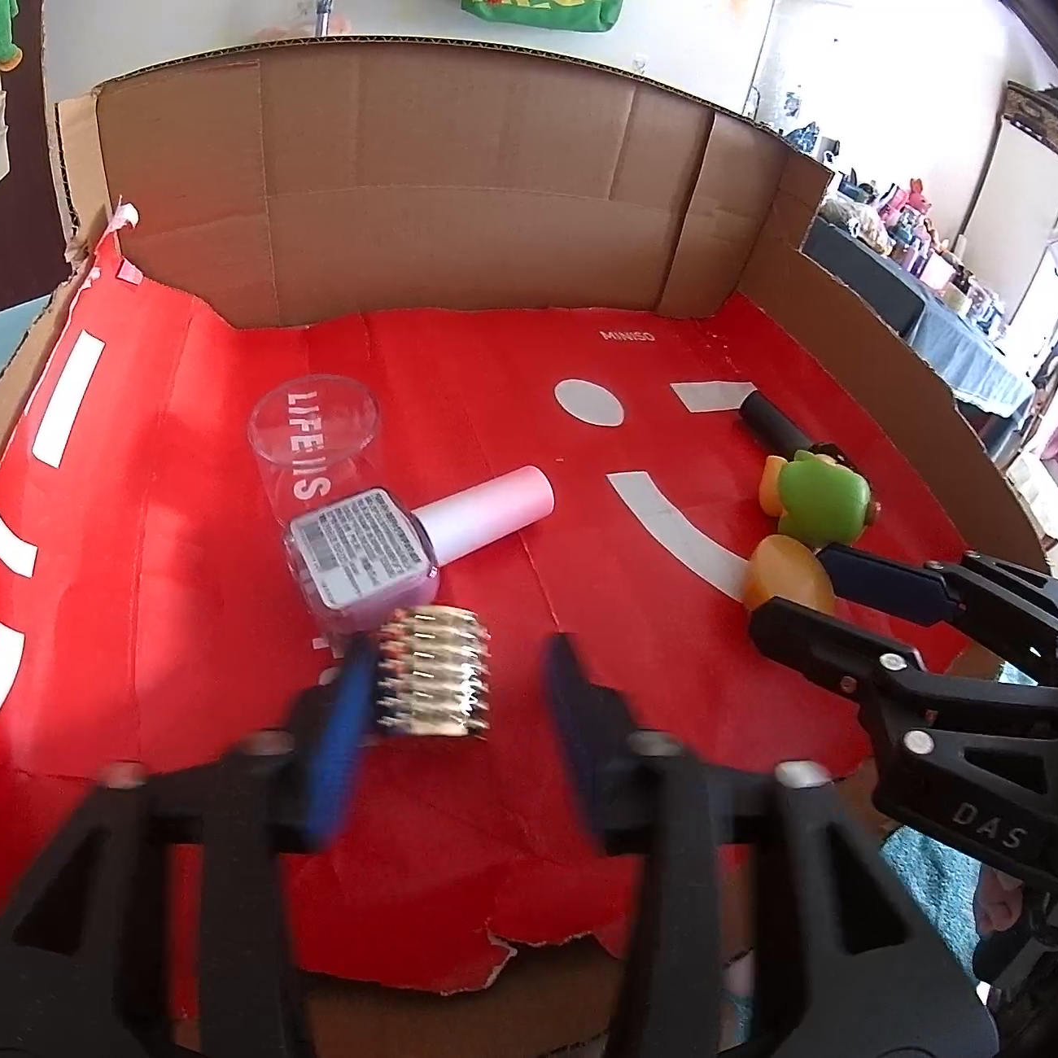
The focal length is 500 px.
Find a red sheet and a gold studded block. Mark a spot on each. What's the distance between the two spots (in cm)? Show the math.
Red sheet: at (204, 692), depth ≈ 11.0 cm
Gold studded block: at (436, 683), depth ≈ 10.5 cm
Difference in the image plane ≈ 6.0 cm
Depth difference = 11.0 - 10.5 = 0.5 cm
Total distance = √(difference in the image plane² + depth difference²) = √(6.0² + 0.5²) = 6.0 cm
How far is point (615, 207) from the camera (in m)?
0.210
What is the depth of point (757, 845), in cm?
6.1
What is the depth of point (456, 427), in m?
0.183
